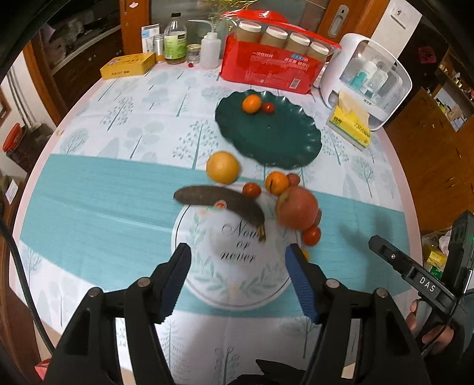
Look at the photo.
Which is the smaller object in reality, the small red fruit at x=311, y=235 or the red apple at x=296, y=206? the small red fruit
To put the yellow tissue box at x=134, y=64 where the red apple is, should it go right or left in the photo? right
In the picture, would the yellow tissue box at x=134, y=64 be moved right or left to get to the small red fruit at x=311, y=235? right
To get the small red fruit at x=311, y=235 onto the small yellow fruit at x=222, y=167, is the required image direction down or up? up
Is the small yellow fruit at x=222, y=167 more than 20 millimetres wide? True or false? true
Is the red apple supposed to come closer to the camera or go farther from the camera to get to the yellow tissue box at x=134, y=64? farther
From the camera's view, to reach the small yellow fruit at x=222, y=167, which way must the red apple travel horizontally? left
